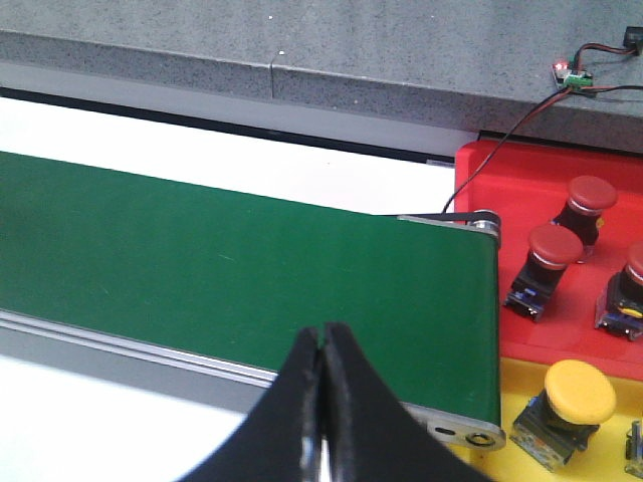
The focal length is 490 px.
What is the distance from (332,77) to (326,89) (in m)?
0.015

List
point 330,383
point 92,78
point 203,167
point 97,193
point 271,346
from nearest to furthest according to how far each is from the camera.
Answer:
point 330,383, point 271,346, point 97,193, point 203,167, point 92,78

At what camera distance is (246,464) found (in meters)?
0.064

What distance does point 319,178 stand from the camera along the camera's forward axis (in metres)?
0.529

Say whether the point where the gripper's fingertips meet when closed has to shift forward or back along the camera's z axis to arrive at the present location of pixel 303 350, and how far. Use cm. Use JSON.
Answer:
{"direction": "back", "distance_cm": 1.8}

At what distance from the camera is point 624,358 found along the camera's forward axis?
0.377 metres

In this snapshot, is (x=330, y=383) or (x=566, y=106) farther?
(x=566, y=106)

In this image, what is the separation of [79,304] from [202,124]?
12.96 inches

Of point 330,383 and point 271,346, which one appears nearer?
point 330,383

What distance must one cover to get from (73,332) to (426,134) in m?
0.388

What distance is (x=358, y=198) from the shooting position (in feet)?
1.665

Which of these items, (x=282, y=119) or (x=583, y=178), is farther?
(x=282, y=119)

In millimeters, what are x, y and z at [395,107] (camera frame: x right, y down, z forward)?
(77, -122, 498)

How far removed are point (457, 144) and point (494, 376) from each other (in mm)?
294

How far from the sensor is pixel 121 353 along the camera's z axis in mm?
319

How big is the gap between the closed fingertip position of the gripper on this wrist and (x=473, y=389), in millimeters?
205

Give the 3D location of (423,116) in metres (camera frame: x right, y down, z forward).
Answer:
(0.105, -0.113, 0.497)

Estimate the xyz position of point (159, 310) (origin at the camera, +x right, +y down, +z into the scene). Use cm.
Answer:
(-10.5, 5.4, 32.7)

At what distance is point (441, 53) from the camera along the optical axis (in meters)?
0.522

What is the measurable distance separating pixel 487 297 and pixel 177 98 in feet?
1.361

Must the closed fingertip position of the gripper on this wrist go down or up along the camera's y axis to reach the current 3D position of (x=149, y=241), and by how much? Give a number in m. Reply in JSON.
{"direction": "up", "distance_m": 0.023}

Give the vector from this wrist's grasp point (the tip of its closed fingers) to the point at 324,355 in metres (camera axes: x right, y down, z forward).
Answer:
(-0.002, -0.007, -0.020)

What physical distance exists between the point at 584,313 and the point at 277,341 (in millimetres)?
259

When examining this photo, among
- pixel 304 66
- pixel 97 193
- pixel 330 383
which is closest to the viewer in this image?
pixel 330 383

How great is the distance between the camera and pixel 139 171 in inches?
21.16

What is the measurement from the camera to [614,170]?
492mm

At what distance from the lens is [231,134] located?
60.0cm
